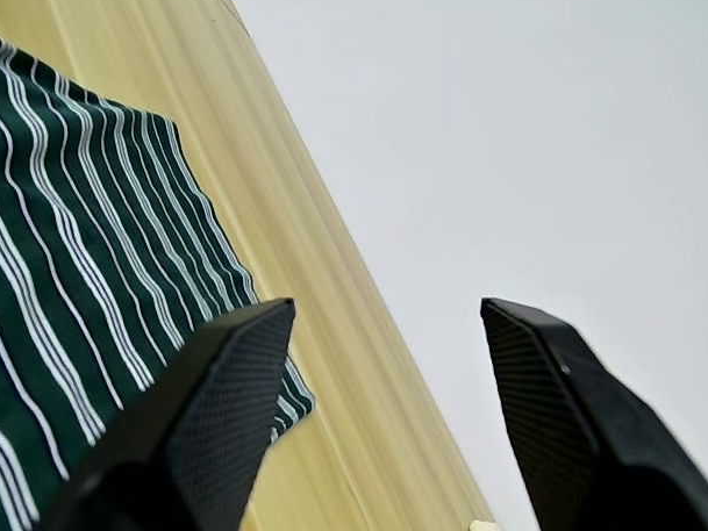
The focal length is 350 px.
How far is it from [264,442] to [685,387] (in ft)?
2.188

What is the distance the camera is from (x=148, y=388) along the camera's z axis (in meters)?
0.059

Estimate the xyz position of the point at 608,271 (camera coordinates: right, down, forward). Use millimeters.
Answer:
(383, 9, 530)

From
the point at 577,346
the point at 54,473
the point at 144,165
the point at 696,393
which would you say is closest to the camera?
the point at 577,346

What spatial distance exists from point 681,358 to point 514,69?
1.651 feet

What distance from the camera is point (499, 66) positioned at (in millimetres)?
578

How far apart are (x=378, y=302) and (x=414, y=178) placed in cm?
22.6

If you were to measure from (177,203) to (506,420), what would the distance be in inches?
11.44

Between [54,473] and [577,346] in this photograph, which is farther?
[54,473]

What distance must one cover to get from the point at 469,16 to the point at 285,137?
0.355 meters

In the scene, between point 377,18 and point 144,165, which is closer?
point 144,165

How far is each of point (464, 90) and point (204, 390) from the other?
2.136 ft

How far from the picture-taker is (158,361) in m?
0.200

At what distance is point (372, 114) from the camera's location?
0.638 meters

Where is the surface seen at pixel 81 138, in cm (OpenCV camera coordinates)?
(-16.7, -7.7, 22.1)

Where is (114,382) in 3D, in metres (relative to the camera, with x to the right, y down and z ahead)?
(-0.118, 0.058, 0.173)

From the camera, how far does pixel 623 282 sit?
20.62 inches

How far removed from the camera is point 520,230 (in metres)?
0.568

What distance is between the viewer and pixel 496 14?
580 mm

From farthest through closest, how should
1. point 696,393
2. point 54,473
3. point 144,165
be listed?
point 696,393 → point 144,165 → point 54,473

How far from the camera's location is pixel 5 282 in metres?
0.148

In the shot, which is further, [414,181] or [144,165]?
[414,181]

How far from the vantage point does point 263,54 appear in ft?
2.285
